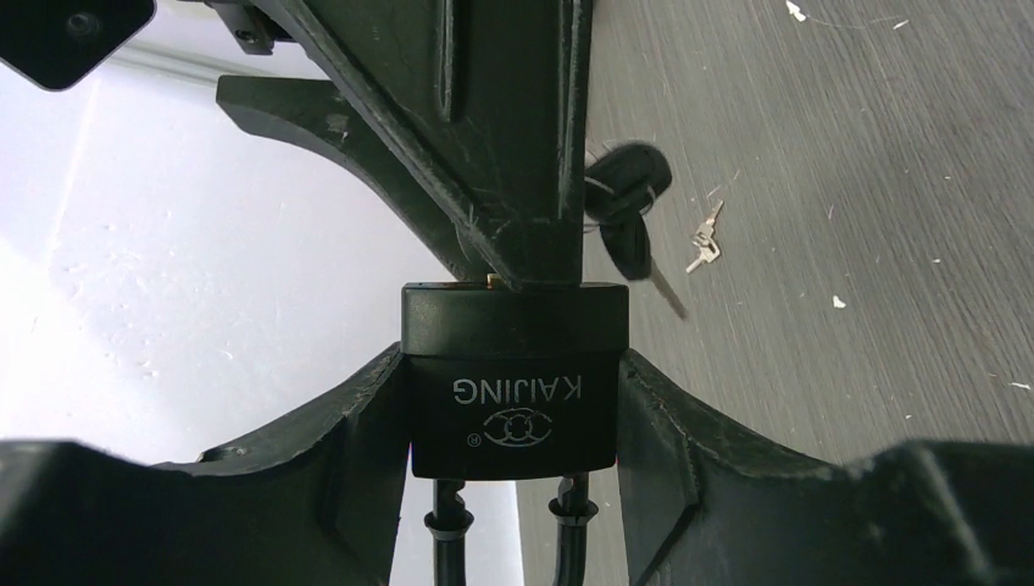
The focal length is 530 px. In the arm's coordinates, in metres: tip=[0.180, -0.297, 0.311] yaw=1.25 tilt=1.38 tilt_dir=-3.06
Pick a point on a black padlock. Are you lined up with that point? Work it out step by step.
Black padlock: at (511, 353)
Spot straight below the gripper: (1017, 392)
Gap right in the image: about 0.026 m, ignoring height (the point only appears left of the landing spot because of the viewpoint)
Gap up in the image: about -0.003 m
Image right, in the arm's axes = (cos(yaw), sin(yaw)) = (cos(1.25), sin(1.25)) = (0.315, 0.949)
Image up, in the arm's axes = (-sin(yaw), cos(yaw)) = (-0.949, 0.315)
Move = gap right * image right + gap up * image up = 0.026 * (0.315, 0.949) + (-0.003) * (-0.949, 0.315) = (0.011, 0.024) m
Goal = tip + move = (0.180, -0.297) + (0.011, 0.024) = (0.191, -0.273) m
Length of the move = sqrt(0.011^2 + 0.024^2) = 0.026 m
Lined up (within 0.02 m)? 0.026 >= 0.02, so no
